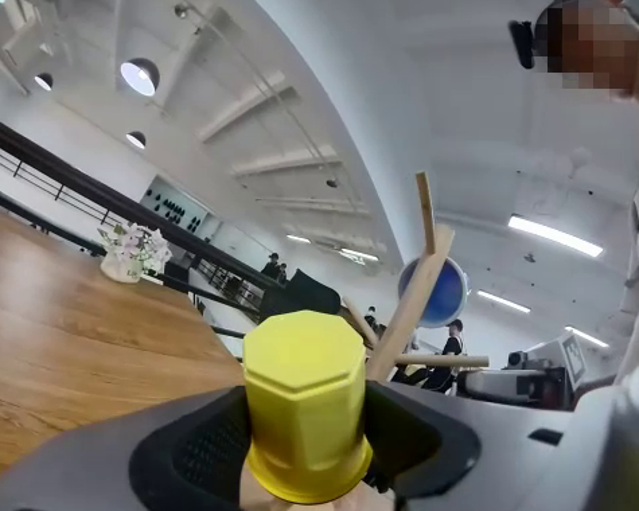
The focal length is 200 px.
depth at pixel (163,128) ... 456 cm
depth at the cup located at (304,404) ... 6 cm
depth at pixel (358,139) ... 156 cm
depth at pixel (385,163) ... 195 cm
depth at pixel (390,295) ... 589 cm
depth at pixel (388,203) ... 218 cm
